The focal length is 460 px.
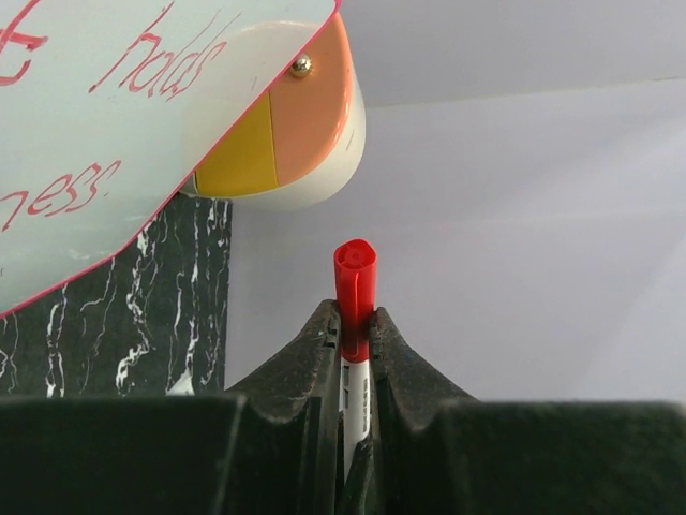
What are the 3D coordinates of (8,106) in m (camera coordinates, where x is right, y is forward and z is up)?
(-0.104, 0.147, 0.047)

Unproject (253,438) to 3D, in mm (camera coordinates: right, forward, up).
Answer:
(-7, 36, -14)

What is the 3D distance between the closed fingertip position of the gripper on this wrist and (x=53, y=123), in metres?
0.133

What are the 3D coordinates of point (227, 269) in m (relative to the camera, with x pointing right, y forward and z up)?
(-0.183, 0.748, -0.020)

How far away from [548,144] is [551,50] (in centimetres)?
14.2

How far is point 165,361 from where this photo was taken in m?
0.547

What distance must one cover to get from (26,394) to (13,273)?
0.143m

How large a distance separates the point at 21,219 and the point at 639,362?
2.342 feet

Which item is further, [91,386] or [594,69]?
[594,69]

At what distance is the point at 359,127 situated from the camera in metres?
0.521

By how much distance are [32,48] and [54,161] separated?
7.5cm

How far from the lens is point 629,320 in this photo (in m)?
0.644

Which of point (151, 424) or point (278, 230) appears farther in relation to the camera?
point (278, 230)

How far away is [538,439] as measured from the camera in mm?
31

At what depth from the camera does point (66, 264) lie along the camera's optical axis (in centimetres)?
33.2

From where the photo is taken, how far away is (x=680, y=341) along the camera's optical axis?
24.47 inches

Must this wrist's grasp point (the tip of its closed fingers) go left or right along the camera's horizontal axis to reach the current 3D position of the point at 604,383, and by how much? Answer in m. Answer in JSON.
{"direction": "right", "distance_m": 0.361}

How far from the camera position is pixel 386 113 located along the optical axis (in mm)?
827

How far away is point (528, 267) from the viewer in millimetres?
697

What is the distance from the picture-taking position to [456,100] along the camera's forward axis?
2.657 feet

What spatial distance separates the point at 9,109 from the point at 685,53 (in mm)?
875

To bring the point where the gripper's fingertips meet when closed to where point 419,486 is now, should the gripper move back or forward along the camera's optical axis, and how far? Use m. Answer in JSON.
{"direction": "back", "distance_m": 0.110}

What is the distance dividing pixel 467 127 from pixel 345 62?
1.358 feet

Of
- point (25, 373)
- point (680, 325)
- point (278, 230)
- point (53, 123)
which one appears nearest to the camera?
point (53, 123)

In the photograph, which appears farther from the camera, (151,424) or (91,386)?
(91,386)

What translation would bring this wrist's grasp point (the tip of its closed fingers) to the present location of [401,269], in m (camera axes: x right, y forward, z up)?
(0.090, 0.585, 0.000)

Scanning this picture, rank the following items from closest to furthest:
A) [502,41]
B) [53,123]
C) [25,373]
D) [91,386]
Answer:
[53,123], [25,373], [91,386], [502,41]
